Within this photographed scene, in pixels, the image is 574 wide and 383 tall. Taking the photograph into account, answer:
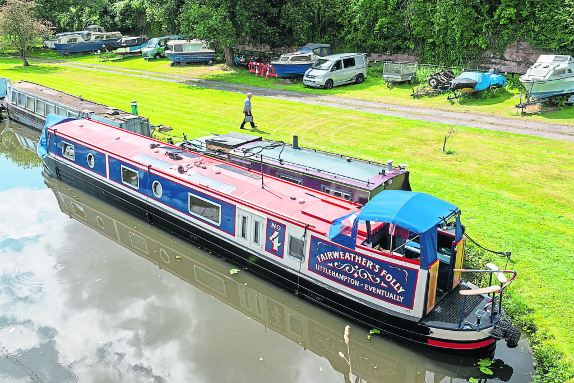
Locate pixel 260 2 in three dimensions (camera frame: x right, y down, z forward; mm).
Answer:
(-1760, -12758, 31359)

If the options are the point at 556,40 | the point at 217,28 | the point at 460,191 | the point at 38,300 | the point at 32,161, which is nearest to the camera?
the point at 38,300

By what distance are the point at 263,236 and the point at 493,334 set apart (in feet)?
15.6

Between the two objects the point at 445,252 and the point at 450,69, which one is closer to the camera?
the point at 445,252

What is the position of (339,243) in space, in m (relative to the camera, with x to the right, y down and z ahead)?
(0.96, 0.95, 8.45)

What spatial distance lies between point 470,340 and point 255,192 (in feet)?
17.4

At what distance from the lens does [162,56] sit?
133ft

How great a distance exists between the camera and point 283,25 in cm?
3309

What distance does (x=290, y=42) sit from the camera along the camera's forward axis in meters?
34.5

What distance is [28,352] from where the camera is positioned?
8.63 meters

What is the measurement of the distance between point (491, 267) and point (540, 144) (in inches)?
423

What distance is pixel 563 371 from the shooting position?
764 centimetres

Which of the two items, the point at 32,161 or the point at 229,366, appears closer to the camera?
the point at 229,366

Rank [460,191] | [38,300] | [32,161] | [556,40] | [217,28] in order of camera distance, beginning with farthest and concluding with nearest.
[217,28] > [556,40] > [32,161] > [460,191] > [38,300]

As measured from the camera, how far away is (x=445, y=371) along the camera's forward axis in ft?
26.4

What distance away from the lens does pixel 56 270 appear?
11000mm

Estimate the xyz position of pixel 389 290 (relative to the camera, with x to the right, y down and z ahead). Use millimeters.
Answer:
(1808, 1735, 8164)

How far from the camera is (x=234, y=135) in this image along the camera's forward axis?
1448cm

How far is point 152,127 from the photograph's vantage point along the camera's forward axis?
64.5 ft

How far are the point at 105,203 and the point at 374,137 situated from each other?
409 inches

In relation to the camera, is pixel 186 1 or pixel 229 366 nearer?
pixel 229 366

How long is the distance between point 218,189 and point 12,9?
33267mm

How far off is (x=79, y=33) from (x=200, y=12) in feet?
68.6
